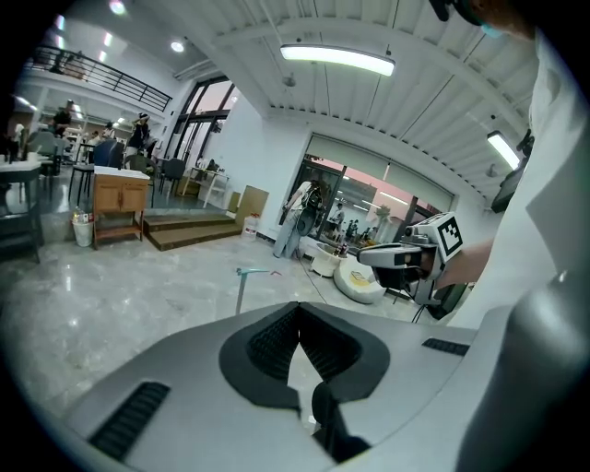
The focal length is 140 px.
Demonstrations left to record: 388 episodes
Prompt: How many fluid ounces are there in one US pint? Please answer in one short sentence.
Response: One US pint contains 16 US fluid ounces.

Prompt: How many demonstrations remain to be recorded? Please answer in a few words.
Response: 388 episodes

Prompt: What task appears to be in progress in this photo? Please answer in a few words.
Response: Operating hand-held grippers near an upright handle

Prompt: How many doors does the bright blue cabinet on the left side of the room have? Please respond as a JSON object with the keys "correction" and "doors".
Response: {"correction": "The cabinet on the left is brown, not bright blue.", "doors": 2}

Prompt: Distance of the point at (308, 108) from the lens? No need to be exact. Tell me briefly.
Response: Approximately 7 feet.

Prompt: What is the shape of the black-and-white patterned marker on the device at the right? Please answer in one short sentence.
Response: The marker is square.

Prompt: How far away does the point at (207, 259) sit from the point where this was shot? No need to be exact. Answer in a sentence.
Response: I'd say 5 feet.

